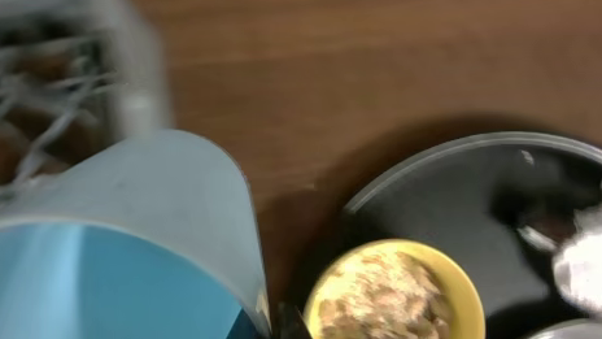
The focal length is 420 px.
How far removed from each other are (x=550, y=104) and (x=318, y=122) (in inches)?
7.36

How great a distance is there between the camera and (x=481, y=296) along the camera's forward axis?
0.333 m

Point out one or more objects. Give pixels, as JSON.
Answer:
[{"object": "light-blue cup", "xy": [79, 281]}]

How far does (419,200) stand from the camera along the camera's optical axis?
0.324 meters

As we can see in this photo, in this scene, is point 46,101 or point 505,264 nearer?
point 46,101

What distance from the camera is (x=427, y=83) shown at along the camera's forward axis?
0.332 m

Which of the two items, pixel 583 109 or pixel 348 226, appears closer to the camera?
pixel 348 226

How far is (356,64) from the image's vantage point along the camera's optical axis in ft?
1.063

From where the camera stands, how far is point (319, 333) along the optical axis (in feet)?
0.995

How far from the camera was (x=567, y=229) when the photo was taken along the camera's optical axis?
13.40 inches

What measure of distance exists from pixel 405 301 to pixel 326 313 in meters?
0.057

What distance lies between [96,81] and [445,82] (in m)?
0.258

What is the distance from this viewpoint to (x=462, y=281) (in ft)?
0.943

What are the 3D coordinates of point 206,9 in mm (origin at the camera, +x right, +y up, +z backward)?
(-70, 118, -308)

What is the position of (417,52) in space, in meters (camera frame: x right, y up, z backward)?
(0.088, 0.090, -0.331)

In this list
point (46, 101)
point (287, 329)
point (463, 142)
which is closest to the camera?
point (287, 329)

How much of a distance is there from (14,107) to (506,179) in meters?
0.366

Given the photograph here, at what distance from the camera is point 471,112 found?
336mm
